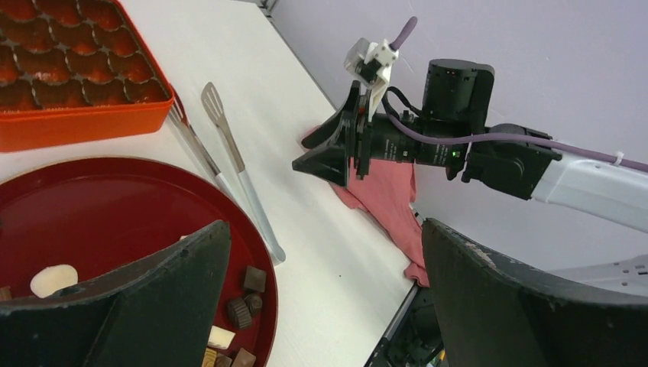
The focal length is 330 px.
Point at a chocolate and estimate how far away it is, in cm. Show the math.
Pixel: (239, 315)
Endpoints: (233, 300), (244, 328)
Size in the image = √((244 − 233)² + (328 − 300)²) = 30 px
True size ≈ 3.3 cm
Depth = focal length × true size ÷ size in the image = 330 × 3.3 ÷ 30 = 36.3 cm
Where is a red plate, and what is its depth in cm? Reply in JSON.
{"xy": [95, 212], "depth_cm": 34.1}
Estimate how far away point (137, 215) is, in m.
0.36
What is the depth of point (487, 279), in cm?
8.7
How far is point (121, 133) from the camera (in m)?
0.40
